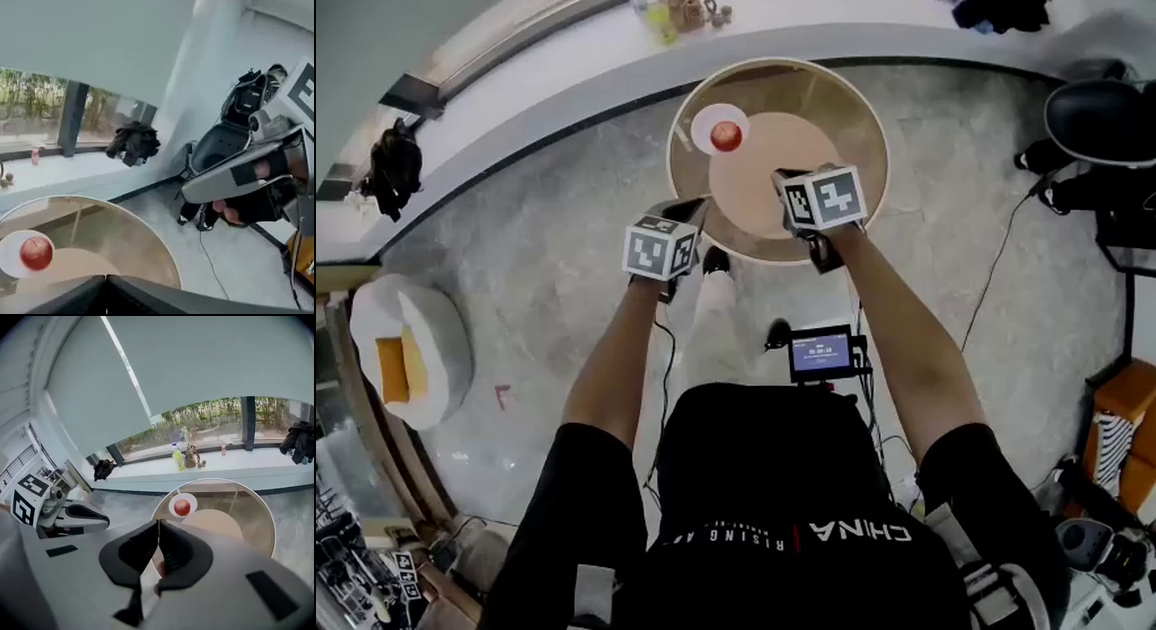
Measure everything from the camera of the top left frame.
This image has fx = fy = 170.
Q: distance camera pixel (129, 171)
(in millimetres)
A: Around 1369 mm
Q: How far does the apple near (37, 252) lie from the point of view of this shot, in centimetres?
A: Around 27.4 cm
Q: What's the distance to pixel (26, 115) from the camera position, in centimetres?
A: Around 84.1 cm
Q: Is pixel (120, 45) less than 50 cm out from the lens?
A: Nope
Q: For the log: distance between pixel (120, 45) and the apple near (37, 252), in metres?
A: Around 1.178 m
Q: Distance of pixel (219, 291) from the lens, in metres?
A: Around 1.040 m
